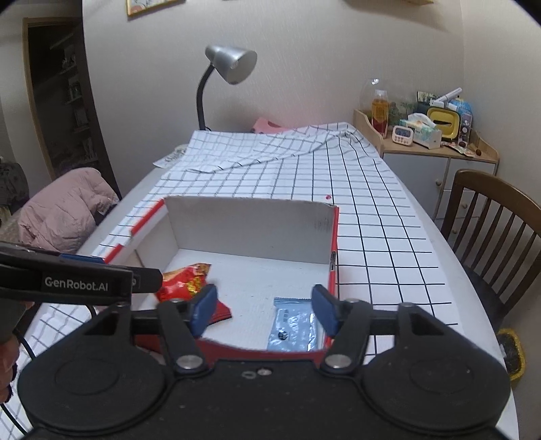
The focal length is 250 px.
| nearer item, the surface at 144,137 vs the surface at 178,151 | surface at 178,151 |
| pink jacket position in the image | 64,206 |
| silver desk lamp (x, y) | 227,74 |
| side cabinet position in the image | 436,159 |
